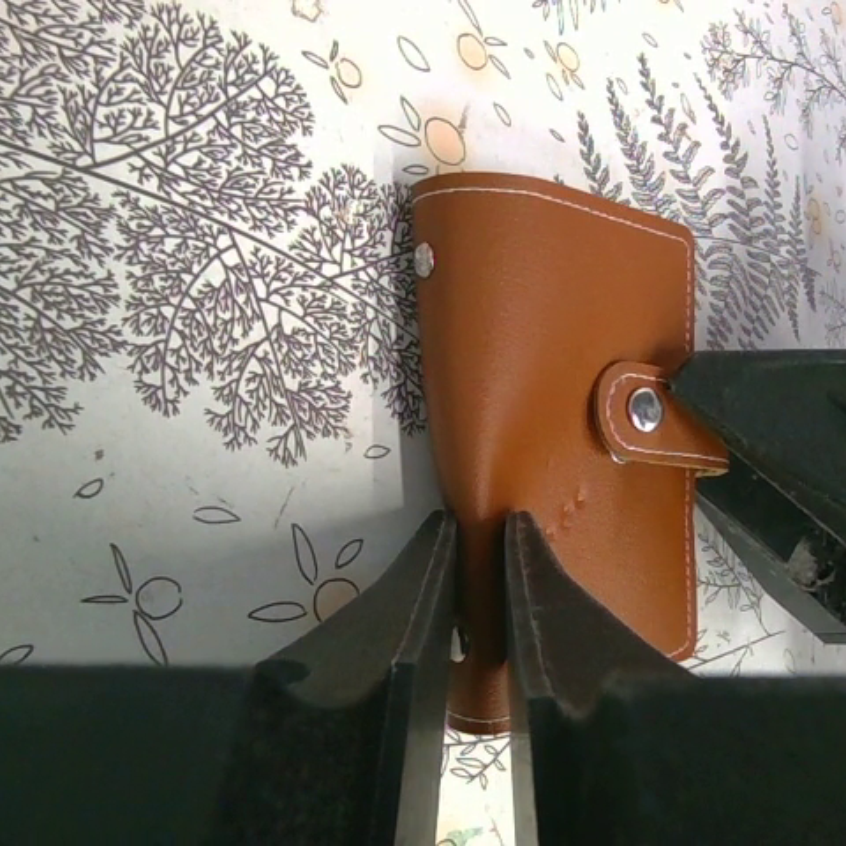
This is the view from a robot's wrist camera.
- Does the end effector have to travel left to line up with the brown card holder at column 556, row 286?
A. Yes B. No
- B.
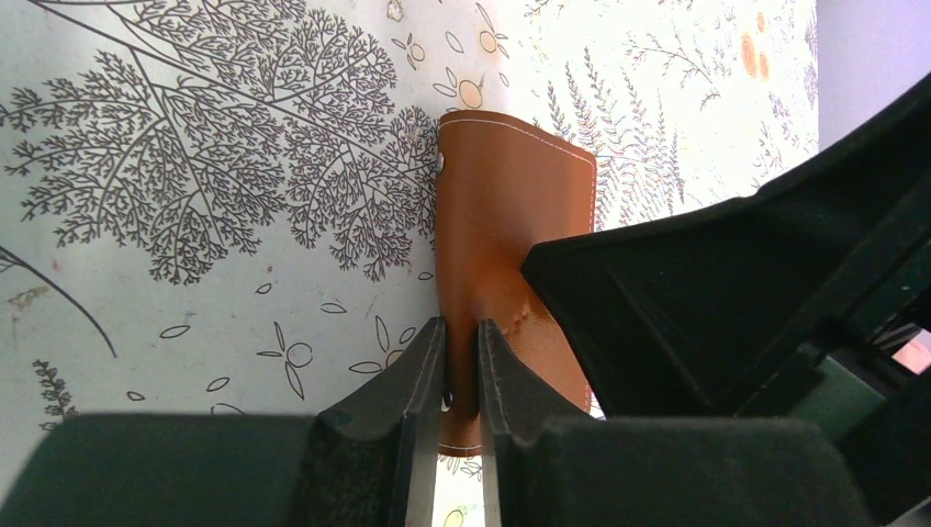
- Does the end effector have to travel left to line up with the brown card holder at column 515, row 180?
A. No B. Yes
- A.
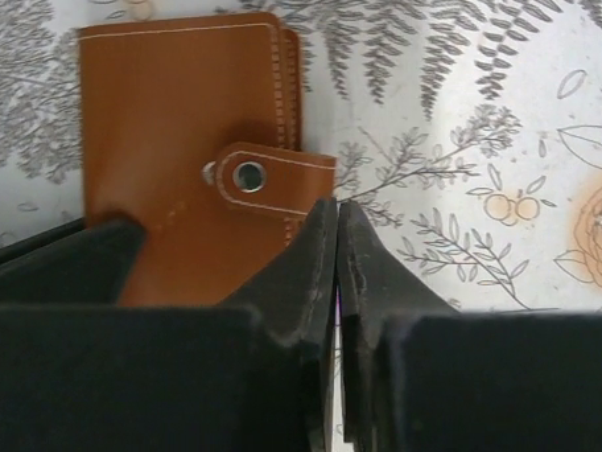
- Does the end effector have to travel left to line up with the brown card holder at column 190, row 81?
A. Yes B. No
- A.
